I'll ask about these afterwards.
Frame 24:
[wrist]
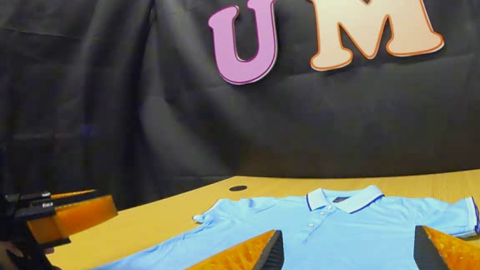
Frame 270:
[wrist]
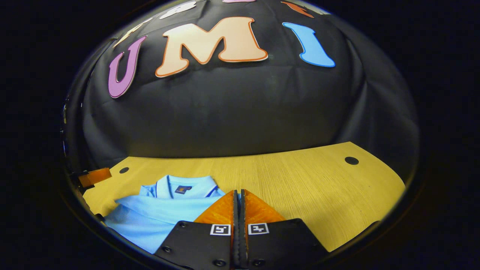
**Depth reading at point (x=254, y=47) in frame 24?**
79.4 centimetres

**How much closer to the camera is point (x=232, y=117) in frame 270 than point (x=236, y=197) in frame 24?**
32.1 centimetres

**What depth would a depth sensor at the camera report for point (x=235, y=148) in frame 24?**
90.5 centimetres

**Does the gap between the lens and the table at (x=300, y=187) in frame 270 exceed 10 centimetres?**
yep

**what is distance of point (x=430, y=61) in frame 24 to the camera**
50.9 centimetres

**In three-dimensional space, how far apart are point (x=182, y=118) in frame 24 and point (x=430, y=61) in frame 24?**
85.8 centimetres

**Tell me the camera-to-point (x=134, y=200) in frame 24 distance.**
104.7 centimetres

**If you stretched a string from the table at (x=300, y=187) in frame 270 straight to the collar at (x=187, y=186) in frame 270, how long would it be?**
27.2 centimetres

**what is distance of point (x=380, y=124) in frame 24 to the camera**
61.6 centimetres

